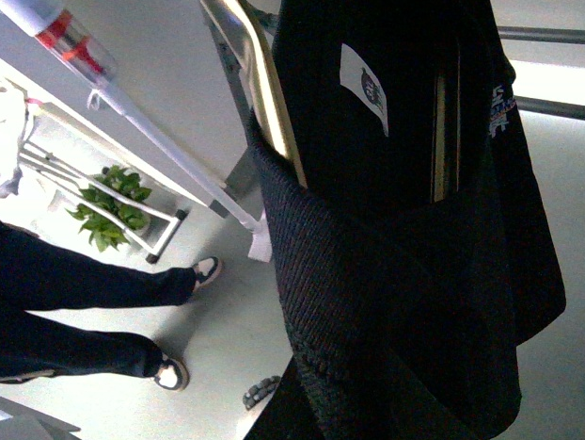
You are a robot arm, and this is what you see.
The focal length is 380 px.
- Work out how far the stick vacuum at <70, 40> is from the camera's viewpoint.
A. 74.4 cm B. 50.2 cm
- A. 74.4 cm
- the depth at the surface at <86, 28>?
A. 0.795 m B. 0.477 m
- A. 0.795 m
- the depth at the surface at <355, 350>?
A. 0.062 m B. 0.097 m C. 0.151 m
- A. 0.062 m
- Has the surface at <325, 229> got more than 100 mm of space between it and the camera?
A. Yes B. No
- B. No
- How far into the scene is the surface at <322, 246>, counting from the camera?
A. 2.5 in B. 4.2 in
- A. 2.5 in
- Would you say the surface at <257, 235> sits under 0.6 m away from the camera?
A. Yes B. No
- B. No
